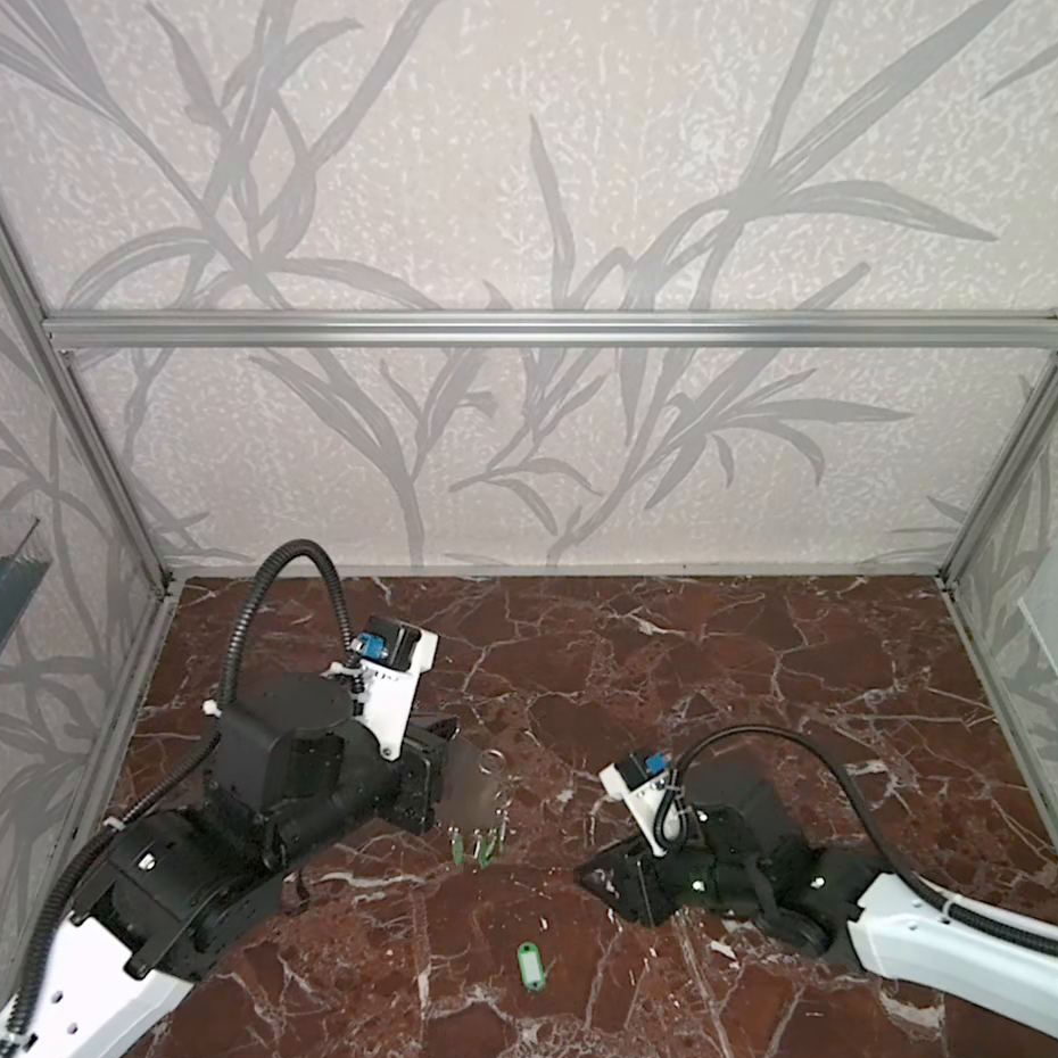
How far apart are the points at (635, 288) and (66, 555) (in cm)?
77.5
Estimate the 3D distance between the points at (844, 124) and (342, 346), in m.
0.59
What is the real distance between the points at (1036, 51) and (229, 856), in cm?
98.9
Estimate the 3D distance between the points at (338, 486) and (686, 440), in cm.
48.3
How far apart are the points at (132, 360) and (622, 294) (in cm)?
59.3
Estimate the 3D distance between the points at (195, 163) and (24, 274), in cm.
23.1
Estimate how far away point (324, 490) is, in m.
1.18
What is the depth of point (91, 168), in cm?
85.2
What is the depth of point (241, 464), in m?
1.14
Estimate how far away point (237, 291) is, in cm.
95.5
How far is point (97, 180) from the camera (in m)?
0.86
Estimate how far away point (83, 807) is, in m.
1.05
